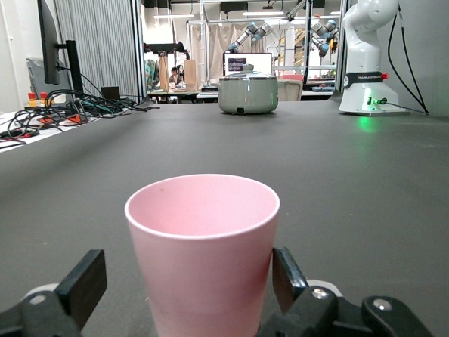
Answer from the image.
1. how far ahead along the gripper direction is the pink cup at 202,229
Around 1.3 cm
